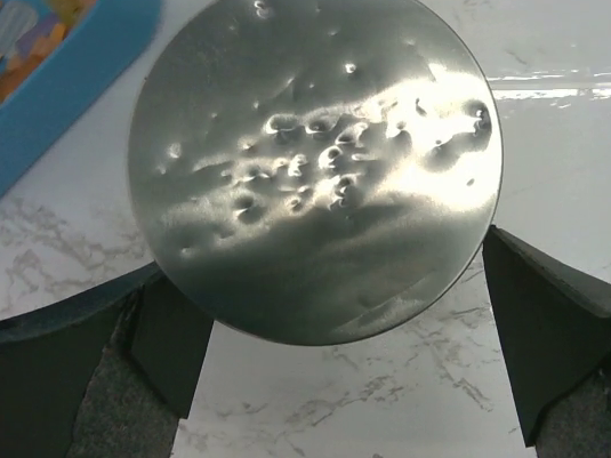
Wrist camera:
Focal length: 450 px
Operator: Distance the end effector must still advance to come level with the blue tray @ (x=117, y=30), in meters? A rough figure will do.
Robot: 0.09m forward.
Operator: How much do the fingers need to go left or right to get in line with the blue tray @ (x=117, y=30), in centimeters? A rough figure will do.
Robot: Roughly 10cm to the left.
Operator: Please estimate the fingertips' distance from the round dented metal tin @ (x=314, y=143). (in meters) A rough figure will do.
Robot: 0.07m away.
